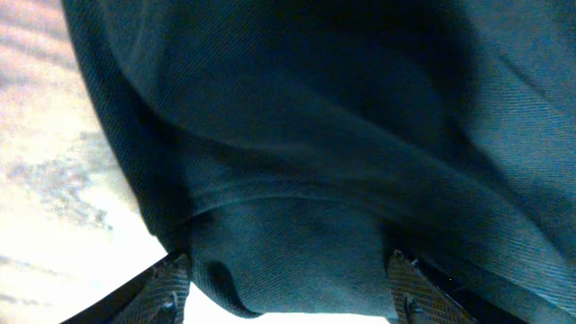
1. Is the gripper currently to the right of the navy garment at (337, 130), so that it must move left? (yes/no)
No
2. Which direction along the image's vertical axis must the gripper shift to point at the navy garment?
Up
